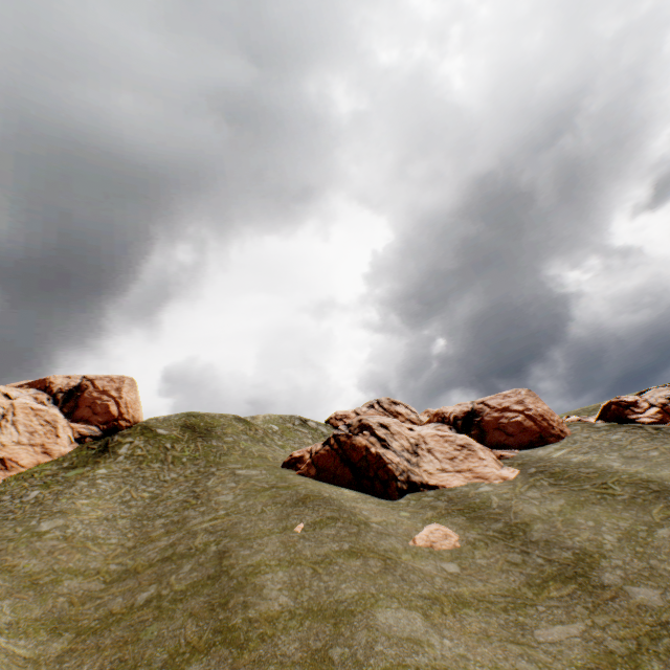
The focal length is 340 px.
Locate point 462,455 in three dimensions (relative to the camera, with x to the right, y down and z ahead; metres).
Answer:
(10.14, 9.64, 26.70)

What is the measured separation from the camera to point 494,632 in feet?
36.1

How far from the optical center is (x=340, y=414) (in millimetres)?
53844

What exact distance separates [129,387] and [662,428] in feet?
181

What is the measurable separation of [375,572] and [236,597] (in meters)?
5.58

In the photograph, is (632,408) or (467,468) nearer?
(467,468)

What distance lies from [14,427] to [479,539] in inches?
1701

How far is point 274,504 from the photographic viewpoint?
21578mm

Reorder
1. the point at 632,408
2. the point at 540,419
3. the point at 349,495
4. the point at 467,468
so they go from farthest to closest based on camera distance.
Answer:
the point at 632,408 > the point at 540,419 > the point at 467,468 > the point at 349,495

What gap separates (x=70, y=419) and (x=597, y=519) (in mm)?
49863

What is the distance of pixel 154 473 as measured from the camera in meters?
30.1

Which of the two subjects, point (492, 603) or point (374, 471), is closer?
point (492, 603)

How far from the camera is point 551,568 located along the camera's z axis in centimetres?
1366

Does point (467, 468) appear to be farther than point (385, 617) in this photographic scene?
Yes

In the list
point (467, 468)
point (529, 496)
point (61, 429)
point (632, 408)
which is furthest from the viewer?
point (61, 429)

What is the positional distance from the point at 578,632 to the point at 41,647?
60.6ft

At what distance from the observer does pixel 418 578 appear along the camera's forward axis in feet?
44.9

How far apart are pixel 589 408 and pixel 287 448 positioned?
4563 centimetres

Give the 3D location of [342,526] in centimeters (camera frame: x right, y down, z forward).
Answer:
(42, 1027, 1800)

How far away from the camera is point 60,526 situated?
20297 millimetres

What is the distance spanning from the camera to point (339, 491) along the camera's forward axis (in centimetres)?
2377

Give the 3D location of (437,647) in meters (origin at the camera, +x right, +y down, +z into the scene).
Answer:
(3.09, 9.45, 10.13)

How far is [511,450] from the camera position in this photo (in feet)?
90.6
